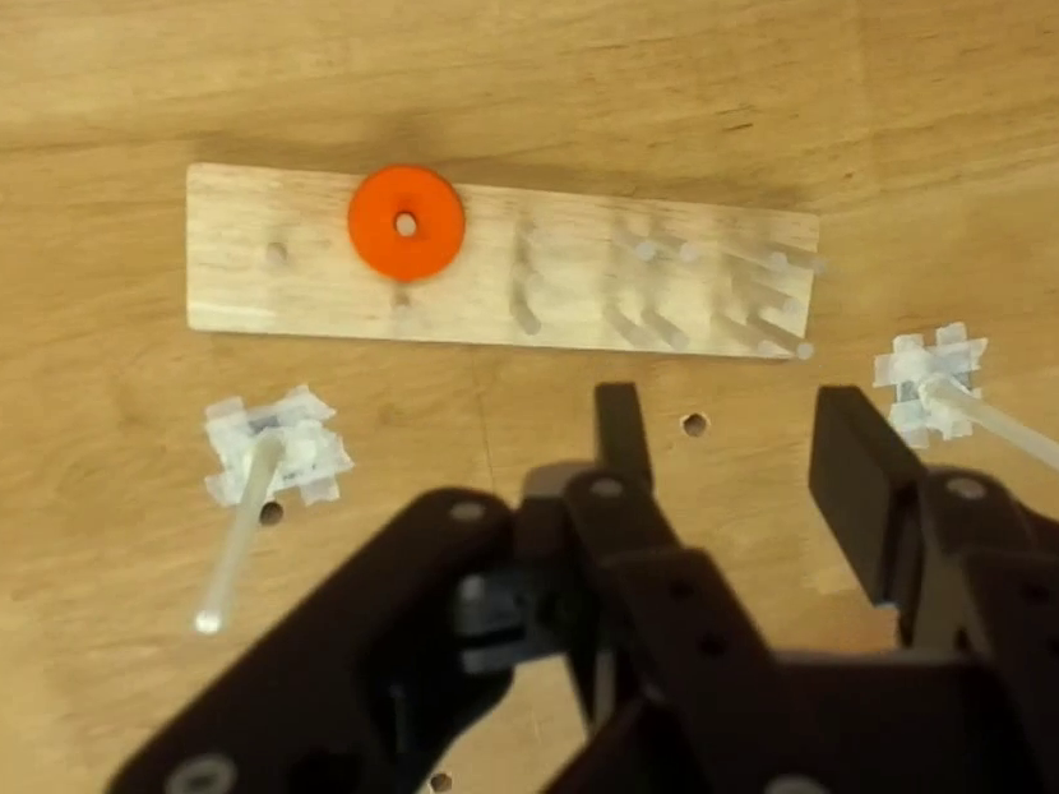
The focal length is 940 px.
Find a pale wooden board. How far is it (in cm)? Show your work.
Pixel: (230, 289)
Endpoints: (185, 246), (814, 282)
Size in pixels = sqrt((814 - 185)^2 + (282 - 246)^2) = 630 px
Real size ≈ 21.5 cm
Distance from the camera = focal length * real size / size in pixels = 940 * 21.5 / 630 = 32.1 cm
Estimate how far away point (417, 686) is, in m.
0.107
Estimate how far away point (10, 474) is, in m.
0.312
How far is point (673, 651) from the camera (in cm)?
8.7
